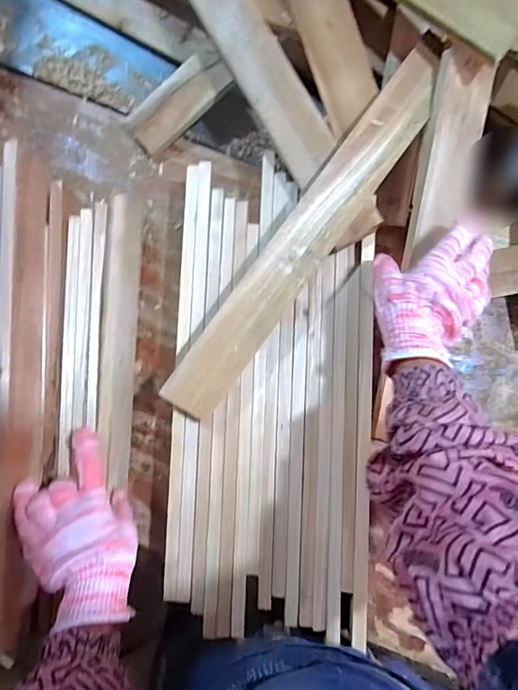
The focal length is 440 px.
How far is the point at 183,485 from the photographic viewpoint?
1.607 ft

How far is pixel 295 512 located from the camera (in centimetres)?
48.8

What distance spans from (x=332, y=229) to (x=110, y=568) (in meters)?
0.41

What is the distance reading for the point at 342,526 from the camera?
0.48 meters

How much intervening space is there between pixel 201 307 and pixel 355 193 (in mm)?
214

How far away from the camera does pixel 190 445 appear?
495 mm

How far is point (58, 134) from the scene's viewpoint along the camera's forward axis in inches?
23.62

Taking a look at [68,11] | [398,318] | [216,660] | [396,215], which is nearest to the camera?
[398,318]

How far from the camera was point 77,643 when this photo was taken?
1.186 feet

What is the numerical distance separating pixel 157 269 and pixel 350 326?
26.2 cm

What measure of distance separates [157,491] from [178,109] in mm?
490

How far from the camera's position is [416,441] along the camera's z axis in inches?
13.53

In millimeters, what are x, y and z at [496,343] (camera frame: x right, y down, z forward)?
(307, -2, 565)

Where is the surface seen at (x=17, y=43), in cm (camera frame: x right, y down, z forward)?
(-34.0, -42.5, 61.7)

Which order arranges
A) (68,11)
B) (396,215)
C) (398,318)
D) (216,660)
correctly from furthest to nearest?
(68,11), (396,215), (216,660), (398,318)

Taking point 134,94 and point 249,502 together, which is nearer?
point 249,502

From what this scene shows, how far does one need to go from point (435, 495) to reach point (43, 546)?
358mm

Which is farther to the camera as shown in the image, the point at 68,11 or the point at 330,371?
the point at 68,11

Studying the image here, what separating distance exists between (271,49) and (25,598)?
2.168 ft

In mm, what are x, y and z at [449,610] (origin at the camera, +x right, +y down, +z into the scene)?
(120, 167, 275)

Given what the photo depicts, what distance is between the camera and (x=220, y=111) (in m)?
0.59

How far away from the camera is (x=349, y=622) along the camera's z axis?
485mm

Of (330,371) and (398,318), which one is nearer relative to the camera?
(398,318)
